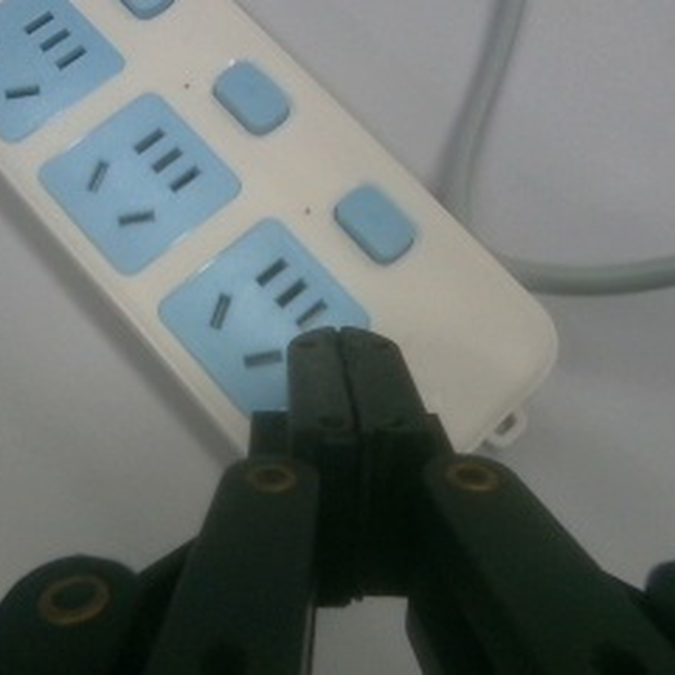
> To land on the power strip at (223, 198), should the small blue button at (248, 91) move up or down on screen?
Down
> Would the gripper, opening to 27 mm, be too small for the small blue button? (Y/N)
N
